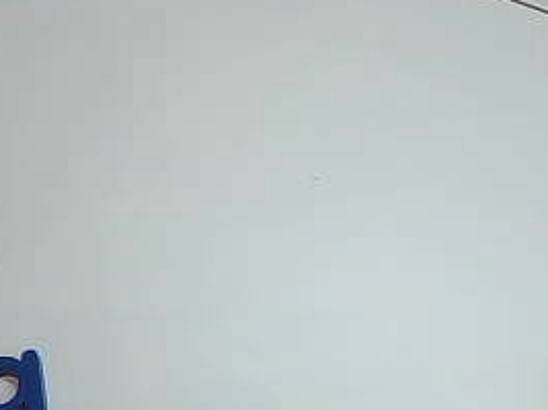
The camera is separated from the spot at <518, 1> by 0.448 metres.
The estimated depth of the spot at <54, 388> from the camera is 0.319 metres.
The spot at <183, 181> sits 0.379 metres from the camera.
The spot at <185, 408> appears at a camera distance of 0.311 metres.
In this image, the depth of the spot at <345, 124> is roughly 0.397 metres.
